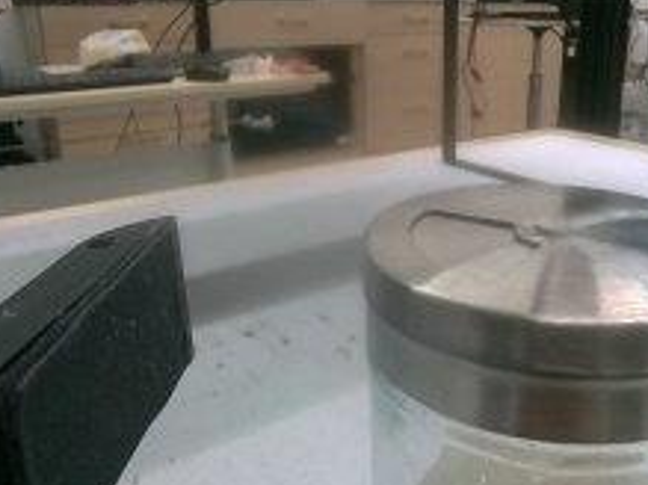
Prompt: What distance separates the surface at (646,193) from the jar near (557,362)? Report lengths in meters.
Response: 0.422 m.

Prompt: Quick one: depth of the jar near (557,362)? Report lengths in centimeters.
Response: 6.0 cm.

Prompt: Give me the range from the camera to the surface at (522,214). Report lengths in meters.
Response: 0.085 m.

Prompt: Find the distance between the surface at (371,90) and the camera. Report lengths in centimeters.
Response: 293.4 cm.

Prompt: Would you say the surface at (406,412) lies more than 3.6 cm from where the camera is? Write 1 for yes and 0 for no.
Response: 1

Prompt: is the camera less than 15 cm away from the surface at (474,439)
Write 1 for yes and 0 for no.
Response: 1

